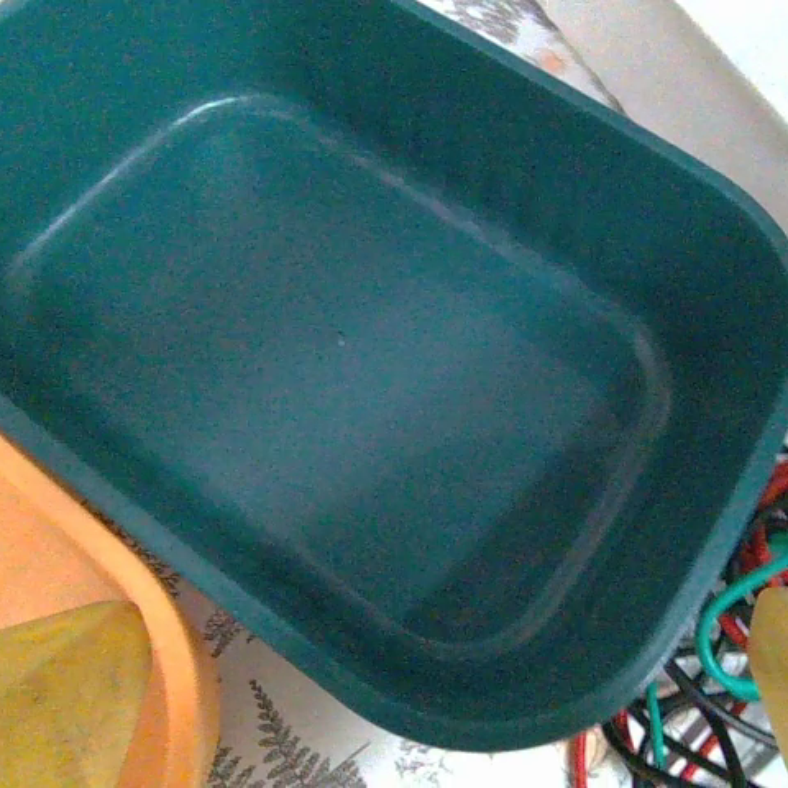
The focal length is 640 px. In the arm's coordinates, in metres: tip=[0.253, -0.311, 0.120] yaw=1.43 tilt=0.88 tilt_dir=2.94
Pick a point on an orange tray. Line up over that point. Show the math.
Orange tray: at (5, 550)
Where the gripper would land: (421, 657)
Gap right in the image ≈ -0.122 m
Gap up in the image ≈ 0.030 m
Image right, in the arm's axes = (cos(yaw), sin(yaw)) = (cos(1.43), sin(1.43)) = (0.140, 0.990)
Image up, in the arm's axes = (-sin(yaw), cos(yaw)) = (-0.990, 0.140)
Move = gap right * image right + gap up * image up = -0.122 * (0.140, 0.990) + 0.030 * (-0.990, 0.140) = (-0.047, -0.117) m
Goal = tip + move = (0.253, -0.311) + (-0.047, -0.117) = (0.206, -0.428) m
Length of the move = sqrt((-0.047)^2 + (-0.117)^2) = 0.126 m
Lined up before the move (within 0.02 m)? 0.126 >= 0.02, so no
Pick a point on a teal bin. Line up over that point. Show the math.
Teal bin: at (421, 353)
Where the gripper would land: (421, 657)
Gap right in the image ≈ -0.001 m
Gap up in the image ≈ 0.097 m
Image right, in the arm's axes = (cos(yaw), sin(yaw)) = (cos(1.43), sin(1.43)) = (0.140, 0.990)
Image up, in the arm's axes = (-sin(yaw), cos(yaw)) = (-0.990, 0.140)
Move = gap right * image right + gap up * image up = -0.001 * (0.140, 0.990) + 0.097 * (-0.990, 0.140) = (-0.096, 0.013) m
Goal = tip + move = (0.253, -0.311) + (-0.096, 0.013) = (0.157, -0.298) m
Length of the move = sqrt((-0.096)^2 + 0.013^2) = 0.097 m
Lined up before the move (within 0.02 m)? 0.097 >= 0.02, so no
